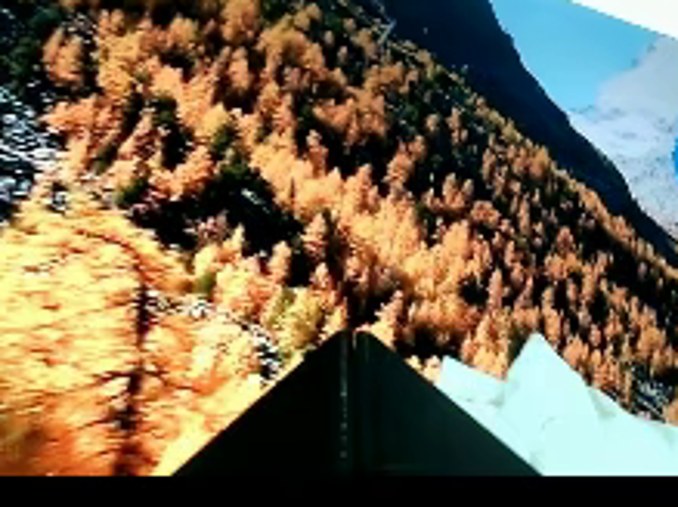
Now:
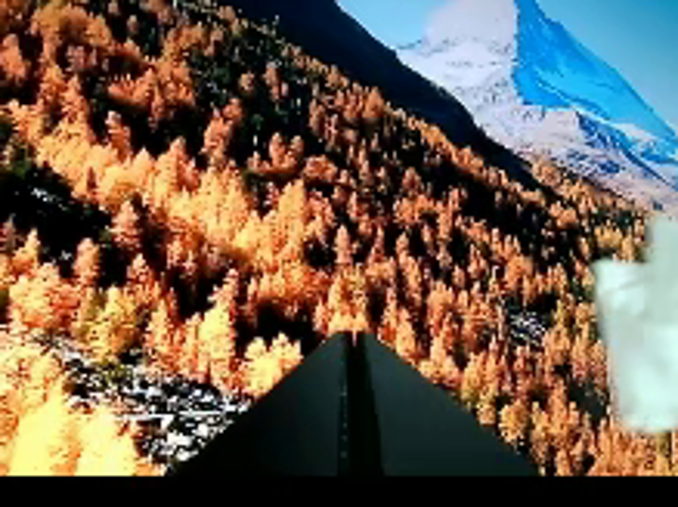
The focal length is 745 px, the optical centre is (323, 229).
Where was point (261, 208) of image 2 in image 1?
[429, 240]
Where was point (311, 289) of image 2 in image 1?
[462, 322]
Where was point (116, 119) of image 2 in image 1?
[317, 138]
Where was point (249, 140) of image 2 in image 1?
[426, 176]
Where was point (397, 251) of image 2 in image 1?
[543, 303]
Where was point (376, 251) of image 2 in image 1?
[523, 299]
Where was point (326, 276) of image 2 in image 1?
[477, 313]
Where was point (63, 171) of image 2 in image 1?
[270, 178]
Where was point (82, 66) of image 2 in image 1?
[295, 86]
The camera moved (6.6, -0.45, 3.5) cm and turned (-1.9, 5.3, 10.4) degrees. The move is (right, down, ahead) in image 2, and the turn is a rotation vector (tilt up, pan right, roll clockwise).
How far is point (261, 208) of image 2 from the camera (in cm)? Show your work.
Match in image 1: (429, 240)
Lens distortion: small
With the camera's turn undone = (429, 240) rotated by (1.9, -5.3, -10.4) degrees = (358, 202)
Parallax in x = 358 - 261 = 97 px
Pixels from centre = 358 - 323 = 35 px
Depth = (focal length · move right - pixels from centre · move ahead) / parallax = (745 · 6.6 - 35 · 3.5) / 97 = (4917 - 122.5) / 97 = 4794.5 / 97 = 49.4 cm
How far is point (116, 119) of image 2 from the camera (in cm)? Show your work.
Match in image 1: (317, 138)
Lens distortion: small
With the camera's turn undone = (317, 138) rotated by (1.9, -5.3, -10.4) degrees = (229, 121)
Parallax in x = 229 - 116 = 113 px
Pixels from centre = 229 - 323 = -94 px
Depth = (focal length · move right - pixels from centre · move ahead) / parallax = (745 · 6.6 - (-94) · 3.5) / 113 = (4917 - (-329)) / 113 = 5246 / 113 = 46.4 cm
